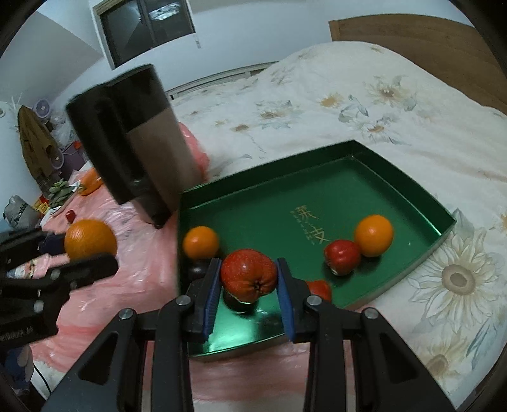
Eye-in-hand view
Width across the red fruit, please. [metres]

approx. 0.031 m

For this image, determine the depth of the red fruit. [metres]

approx. 0.098 m

